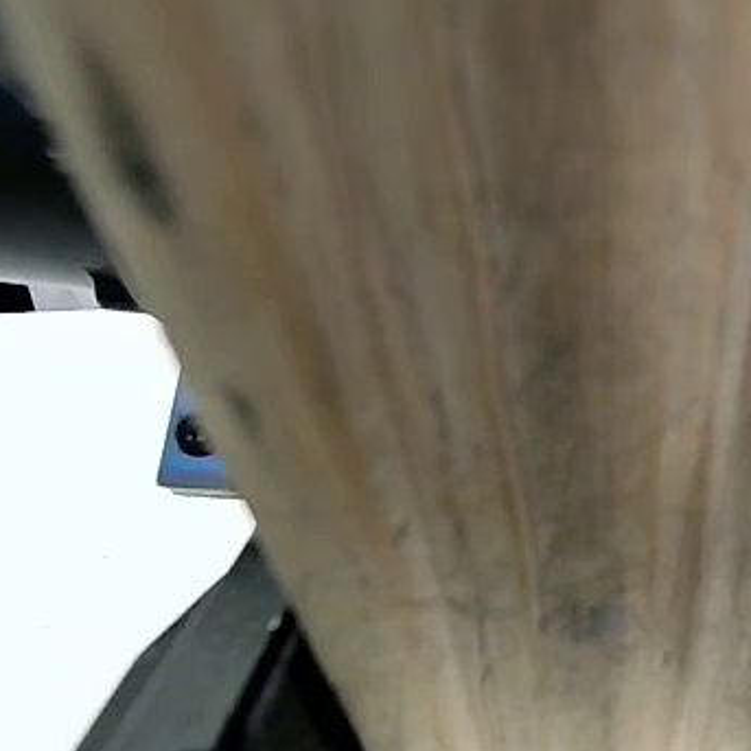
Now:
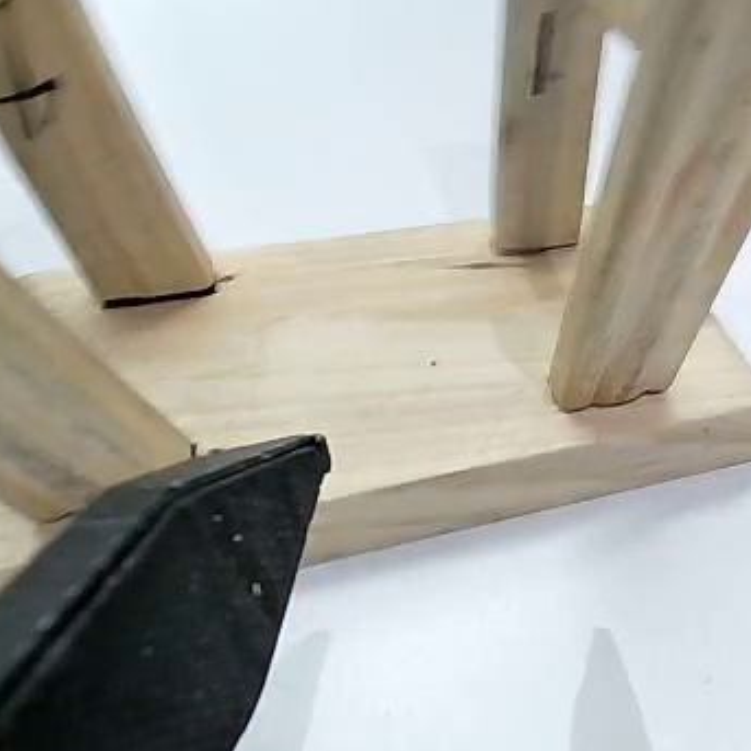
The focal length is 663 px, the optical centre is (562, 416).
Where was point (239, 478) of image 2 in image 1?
on the gripper
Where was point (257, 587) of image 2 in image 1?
on the gripper
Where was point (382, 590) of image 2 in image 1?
out of view
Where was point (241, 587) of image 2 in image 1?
on the gripper
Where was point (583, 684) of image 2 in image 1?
out of view
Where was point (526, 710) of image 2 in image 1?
out of view
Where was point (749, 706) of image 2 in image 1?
out of view
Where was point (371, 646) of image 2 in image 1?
out of view
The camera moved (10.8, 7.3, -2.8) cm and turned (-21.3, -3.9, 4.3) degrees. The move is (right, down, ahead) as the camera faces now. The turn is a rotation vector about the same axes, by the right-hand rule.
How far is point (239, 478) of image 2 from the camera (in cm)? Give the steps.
In image 1: it moves with the camera, so can't triangulate
Depth ~ 7.8 cm
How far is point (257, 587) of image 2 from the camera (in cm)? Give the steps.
In image 1: it moves with the camera, so can't triangulate
Depth ~ 8.1 cm
